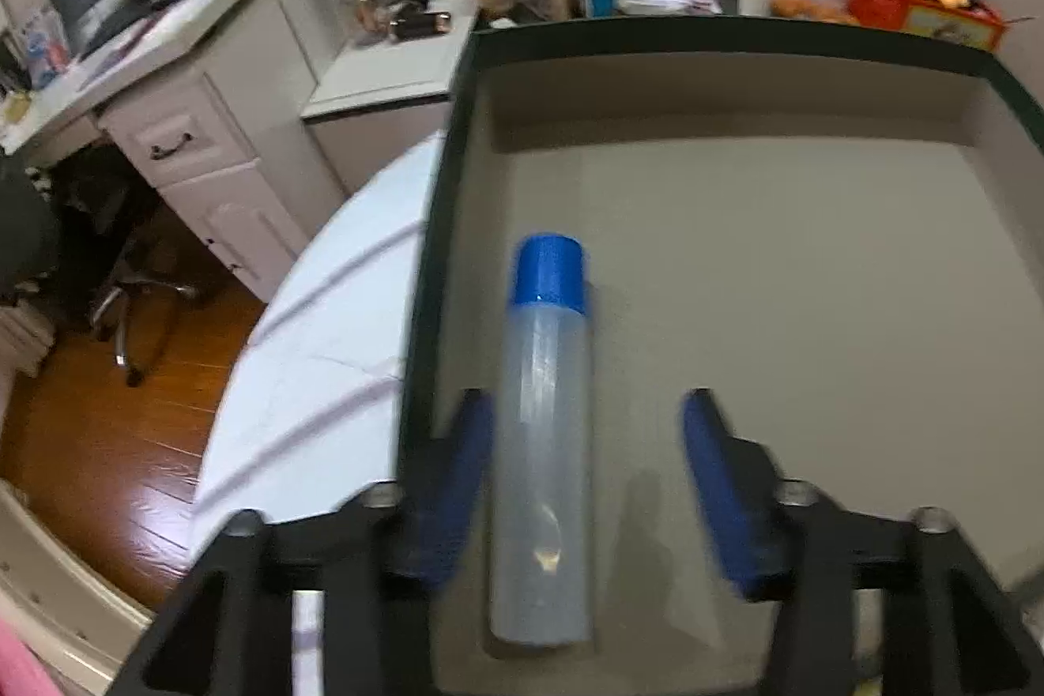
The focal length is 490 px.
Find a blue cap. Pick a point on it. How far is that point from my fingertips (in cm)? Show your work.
Where the fingertips would meet: pixel (581, 402), depth ≈ 13.1 cm
Blue cap: pixel (548, 264), depth ≈ 15.5 cm
Ahead = object depth − fingertip depth = 15.5 − 13.1 = 2.4 cm
Right of the fingertips ≈ -1.1 cm
Down from the fingertips ≈ -3.8 cm
Straight-line distance = √(ahead² + right² + down²) = √(2.4² + (-1.1)² + (-3.8)²) = 4.6 cm
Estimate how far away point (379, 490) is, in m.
0.08
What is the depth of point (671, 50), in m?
0.20
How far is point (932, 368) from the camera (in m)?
0.15
